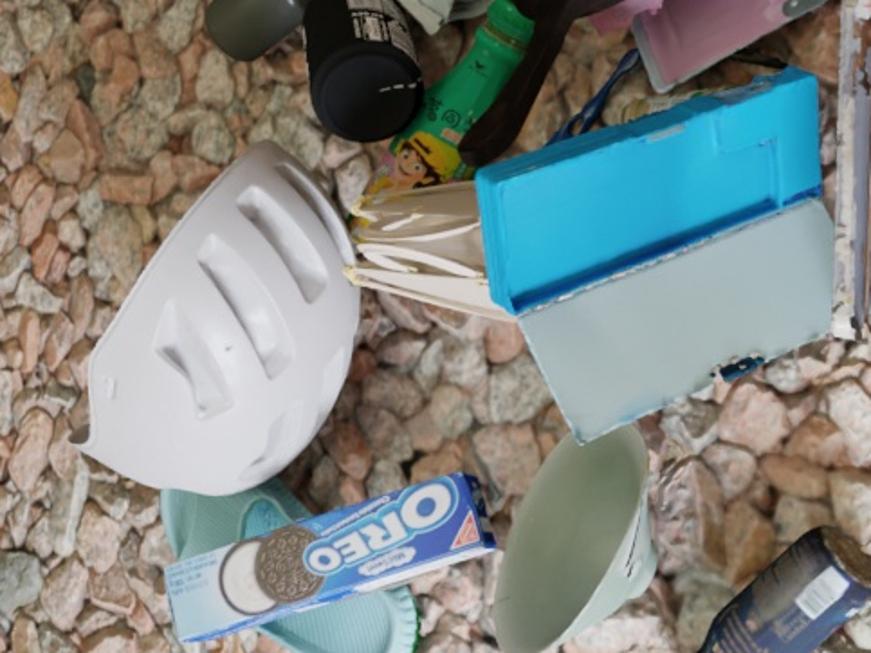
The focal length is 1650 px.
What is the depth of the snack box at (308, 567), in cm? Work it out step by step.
Edges: (170, 605), (480, 512)
Physical size: about 22.9 cm
Size in pixels = sqrt((480 - 170)^2 + (605 - 512)^2) = 324 px
Distance from the camera = focal length * physical size / size in pixels = 1650 * 22.9 / 324 = 116.6 cm
